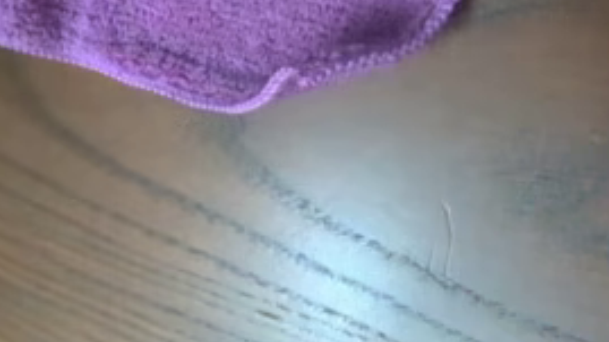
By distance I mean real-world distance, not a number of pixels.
What's the spatial distance between point <64, 284> and point <202, 82>?
10.2cm
What distance is point <202, 82> from the camera at?
22.0cm
How far apart are point <261, 270> and point <449, 200> in real space, point to point?
6.2cm
Depth reading at point <449, 200>?
20.1cm
How far does the camera sit from point <370, 3>?
20.3cm
What is the distance between the camera and point <261, 270>?
22.9cm
What depth does the camera see point <64, 284> at?
26.6cm
How far back from the lens is point <130, 105>?
23.9cm
